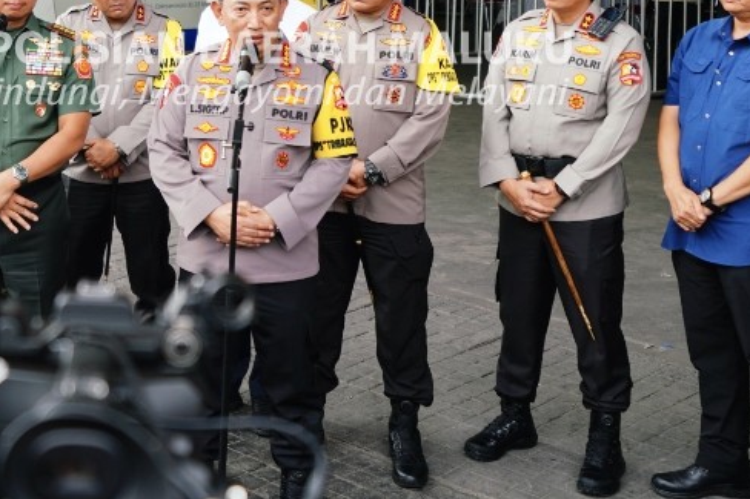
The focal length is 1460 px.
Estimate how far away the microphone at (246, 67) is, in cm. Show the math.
Edges: (253, 40), (241, 97)
Physical size parallel to the image plane ≈ 17.0 cm
Apparent size = √((253 - 241)² + (97 - 40)²) = 58 px
Distance = focal length · physical size / apparent size = 1460 · 17.0 / 58 = 427.9 cm
